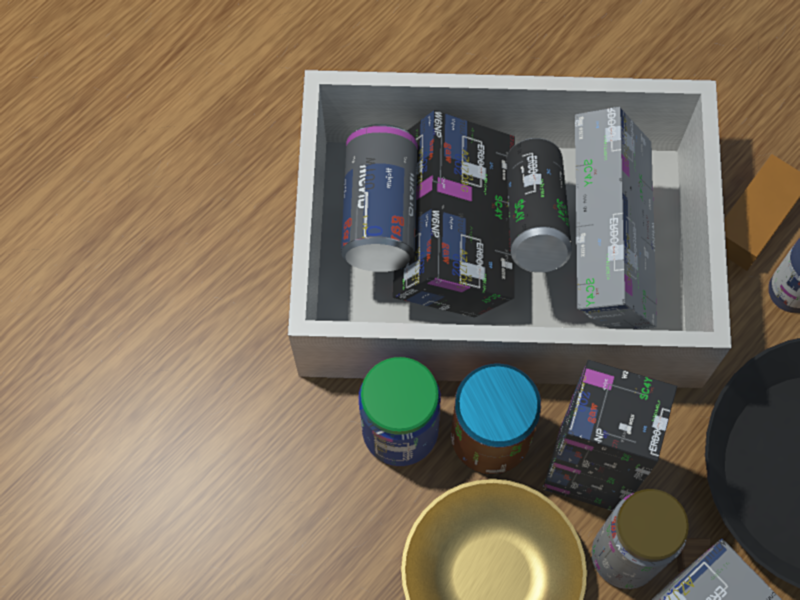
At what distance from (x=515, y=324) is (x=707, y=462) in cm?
22.2

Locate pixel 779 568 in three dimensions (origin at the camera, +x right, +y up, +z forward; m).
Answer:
(0.332, -0.235, 1.172)

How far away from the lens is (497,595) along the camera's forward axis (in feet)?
3.908

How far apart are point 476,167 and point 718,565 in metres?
0.440

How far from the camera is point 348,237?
3.903 ft

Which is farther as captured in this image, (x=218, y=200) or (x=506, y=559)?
(x=218, y=200)

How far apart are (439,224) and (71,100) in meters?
0.427

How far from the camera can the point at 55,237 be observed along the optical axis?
4.326 ft

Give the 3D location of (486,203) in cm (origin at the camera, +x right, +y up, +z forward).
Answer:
(8.0, 9.0, 124.7)

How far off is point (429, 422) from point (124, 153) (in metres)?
0.444

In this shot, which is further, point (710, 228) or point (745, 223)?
point (745, 223)

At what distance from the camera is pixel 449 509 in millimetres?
1200

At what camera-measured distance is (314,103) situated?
4.047 ft

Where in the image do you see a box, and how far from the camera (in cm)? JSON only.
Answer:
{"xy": [459, 219], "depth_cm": 122.5}

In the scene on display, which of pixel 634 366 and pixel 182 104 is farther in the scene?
pixel 182 104

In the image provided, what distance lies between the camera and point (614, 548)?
1.094m

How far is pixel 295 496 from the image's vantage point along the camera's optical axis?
1.227m

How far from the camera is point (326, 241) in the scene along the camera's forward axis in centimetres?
131.2
